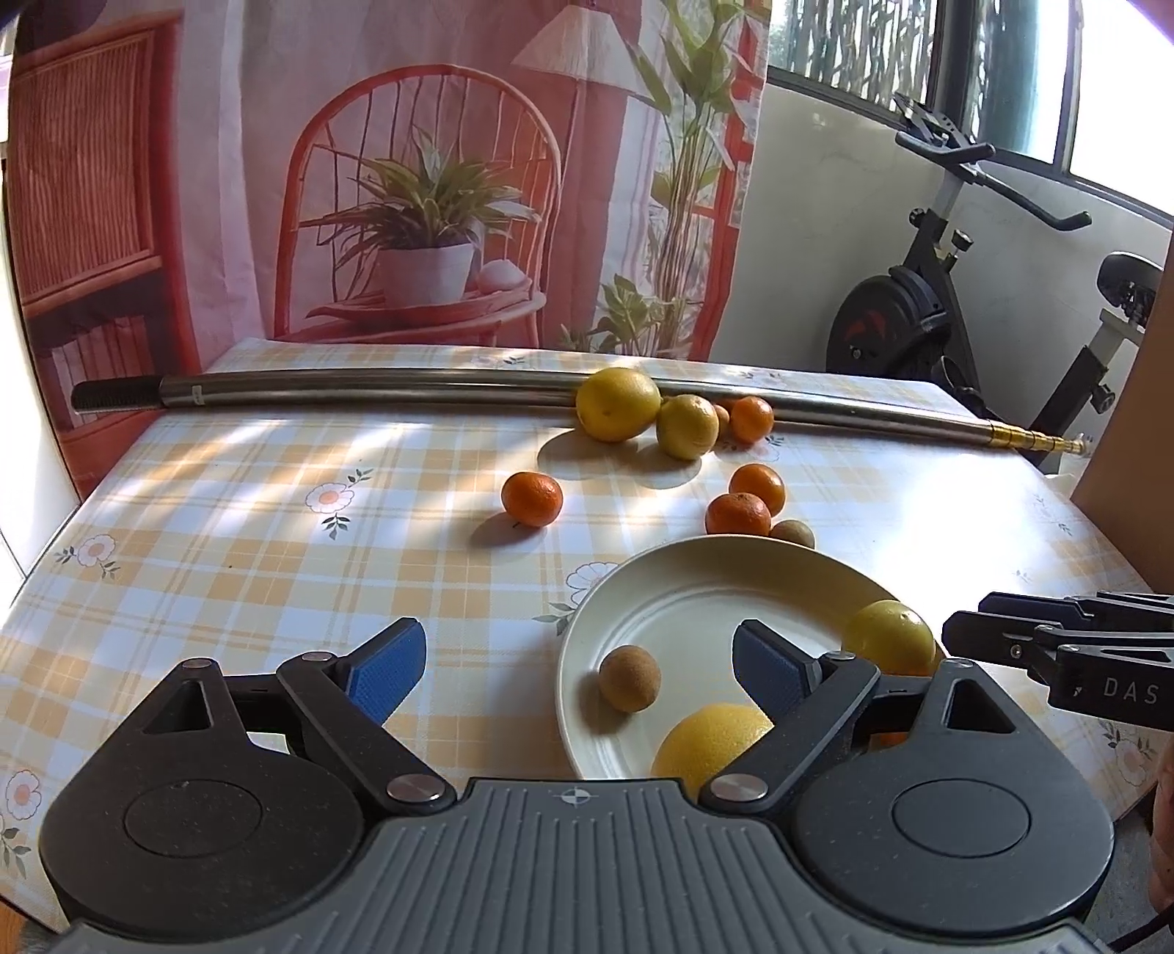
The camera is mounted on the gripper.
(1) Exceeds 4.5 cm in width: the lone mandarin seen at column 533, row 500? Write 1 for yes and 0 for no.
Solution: 0
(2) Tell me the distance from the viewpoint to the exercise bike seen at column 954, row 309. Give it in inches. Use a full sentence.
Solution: The depth of the exercise bike seen at column 954, row 309 is 38 in.
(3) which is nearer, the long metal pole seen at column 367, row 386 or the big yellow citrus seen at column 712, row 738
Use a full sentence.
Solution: Of the long metal pole seen at column 367, row 386 and the big yellow citrus seen at column 712, row 738, the camera is closer to the big yellow citrus.
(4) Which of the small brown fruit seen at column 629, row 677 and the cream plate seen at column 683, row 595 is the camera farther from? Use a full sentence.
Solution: Checking the small brown fruit seen at column 629, row 677 against the cream plate seen at column 683, row 595, the farther from the camera turns out to be the cream plate.
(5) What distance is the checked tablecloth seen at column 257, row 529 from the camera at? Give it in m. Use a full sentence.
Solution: The checked tablecloth seen at column 257, row 529 is at a depth of 0.28 m.
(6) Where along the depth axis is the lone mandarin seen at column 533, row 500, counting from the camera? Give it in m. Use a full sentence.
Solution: From where the picture was taken, the lone mandarin seen at column 533, row 500 is about 0.29 m away.
